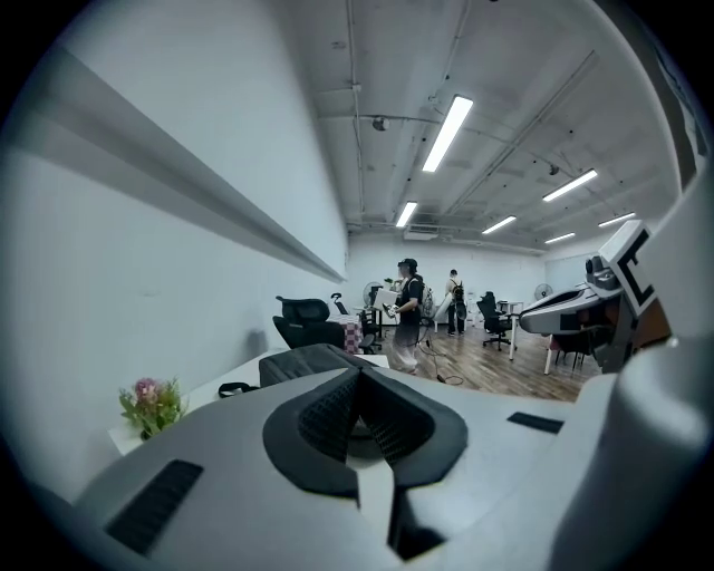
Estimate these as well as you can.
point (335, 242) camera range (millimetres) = 3028
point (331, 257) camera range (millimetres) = 2715
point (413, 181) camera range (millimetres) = 3078
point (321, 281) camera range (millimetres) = 2719
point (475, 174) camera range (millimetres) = 2630
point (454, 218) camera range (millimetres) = 4498
